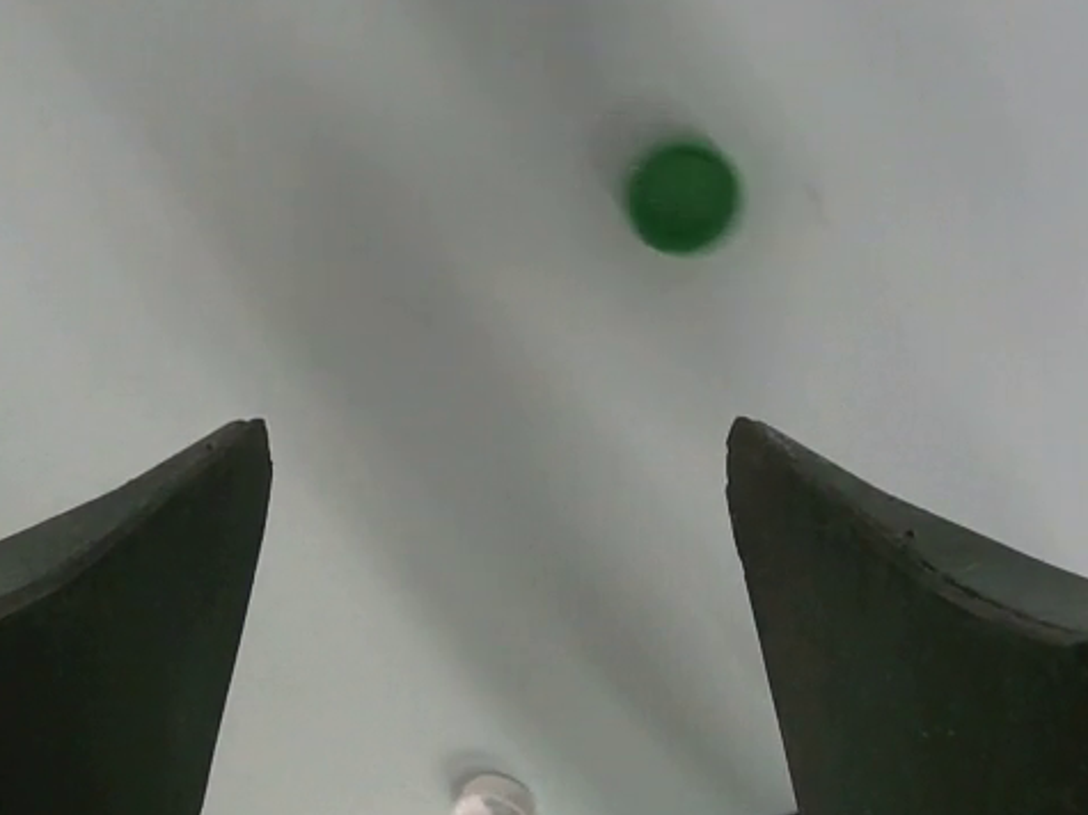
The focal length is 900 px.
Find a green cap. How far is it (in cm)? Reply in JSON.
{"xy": [683, 186], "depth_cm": 24.5}
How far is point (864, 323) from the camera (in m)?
0.246
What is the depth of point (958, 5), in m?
0.217
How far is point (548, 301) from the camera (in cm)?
26.8
